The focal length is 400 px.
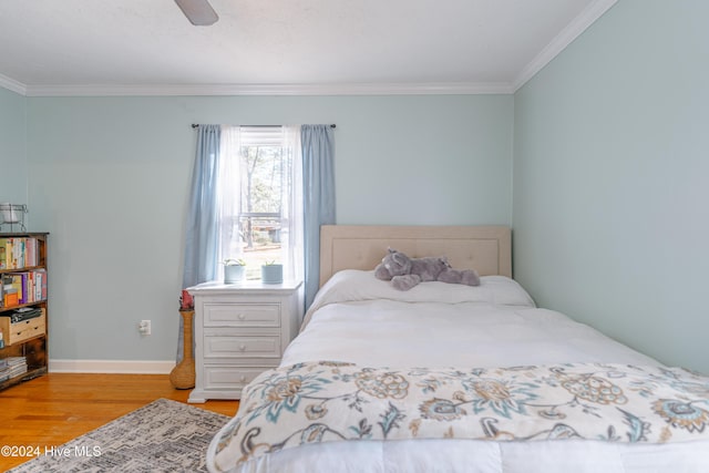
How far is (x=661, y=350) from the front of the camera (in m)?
1.66

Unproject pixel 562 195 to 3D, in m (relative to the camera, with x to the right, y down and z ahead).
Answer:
(1.29, -0.25, 2.48)

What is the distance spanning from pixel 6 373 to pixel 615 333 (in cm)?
408

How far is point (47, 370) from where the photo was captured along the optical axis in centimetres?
339

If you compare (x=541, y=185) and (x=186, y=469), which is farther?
(x=541, y=185)

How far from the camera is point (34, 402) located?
279 centimetres

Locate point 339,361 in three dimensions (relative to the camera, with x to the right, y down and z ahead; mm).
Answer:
(-54, 450, 1436)

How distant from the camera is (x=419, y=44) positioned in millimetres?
2562

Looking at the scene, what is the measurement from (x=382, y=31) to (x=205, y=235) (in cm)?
207

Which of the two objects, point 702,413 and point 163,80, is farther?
point 163,80

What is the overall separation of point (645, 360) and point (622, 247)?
0.58m

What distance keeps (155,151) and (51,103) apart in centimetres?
98

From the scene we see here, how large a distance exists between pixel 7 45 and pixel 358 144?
2.46 metres

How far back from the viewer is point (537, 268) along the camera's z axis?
285cm

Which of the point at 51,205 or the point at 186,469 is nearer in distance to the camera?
the point at 186,469

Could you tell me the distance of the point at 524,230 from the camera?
10.1ft

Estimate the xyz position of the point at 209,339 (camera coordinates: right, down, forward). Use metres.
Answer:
(-1.05, 0.75, 2.89)

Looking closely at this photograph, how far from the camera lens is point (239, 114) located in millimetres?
3391

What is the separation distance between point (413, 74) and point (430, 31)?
2.24 ft

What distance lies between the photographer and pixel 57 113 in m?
3.41

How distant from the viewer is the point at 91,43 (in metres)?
2.57

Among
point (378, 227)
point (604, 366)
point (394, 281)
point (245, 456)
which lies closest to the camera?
point (245, 456)

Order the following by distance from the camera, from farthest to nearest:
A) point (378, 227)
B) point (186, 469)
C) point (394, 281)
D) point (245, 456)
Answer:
1. point (378, 227)
2. point (394, 281)
3. point (186, 469)
4. point (245, 456)
